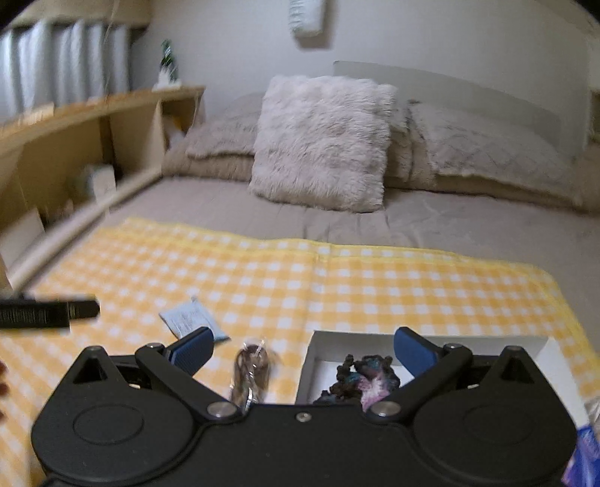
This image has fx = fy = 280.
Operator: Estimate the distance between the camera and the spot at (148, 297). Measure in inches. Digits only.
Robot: 15.3
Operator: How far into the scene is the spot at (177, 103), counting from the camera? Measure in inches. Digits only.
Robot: 38.3
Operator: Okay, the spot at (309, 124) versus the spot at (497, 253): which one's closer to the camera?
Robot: spot at (497, 253)
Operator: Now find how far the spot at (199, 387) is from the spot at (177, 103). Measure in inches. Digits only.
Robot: 50.1
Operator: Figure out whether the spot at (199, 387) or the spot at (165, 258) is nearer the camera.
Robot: spot at (199, 387)
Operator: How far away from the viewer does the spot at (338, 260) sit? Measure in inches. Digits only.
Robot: 19.2
